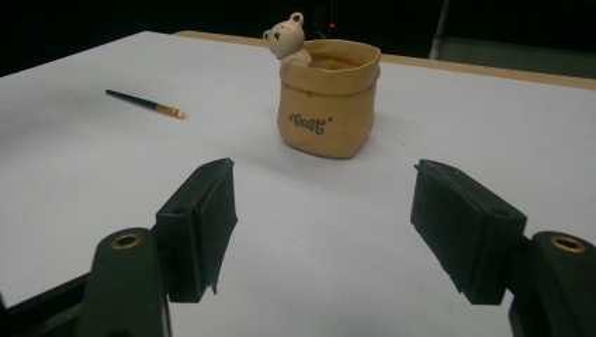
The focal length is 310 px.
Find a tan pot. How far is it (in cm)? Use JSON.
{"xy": [325, 115], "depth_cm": 22.9}
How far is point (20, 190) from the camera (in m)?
0.248
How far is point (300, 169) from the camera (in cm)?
25.0
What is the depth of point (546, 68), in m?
1.317
